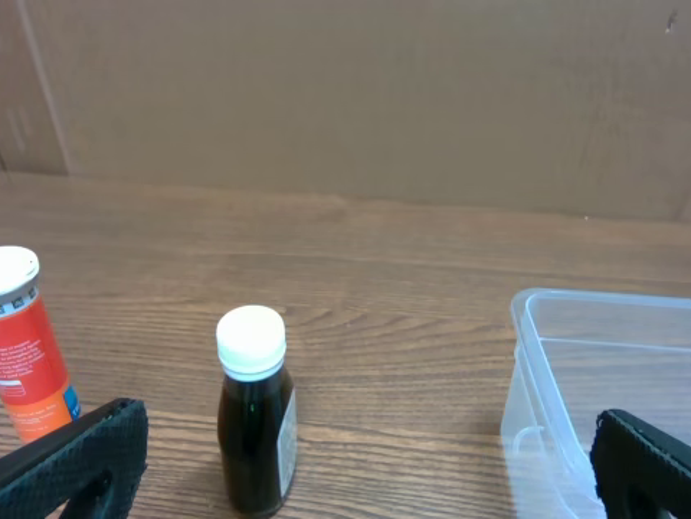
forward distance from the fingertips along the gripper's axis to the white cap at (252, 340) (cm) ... 9.4
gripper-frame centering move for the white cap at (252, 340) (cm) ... left 4.9, then down 4.7
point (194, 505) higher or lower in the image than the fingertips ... lower
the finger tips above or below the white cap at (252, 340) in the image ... below
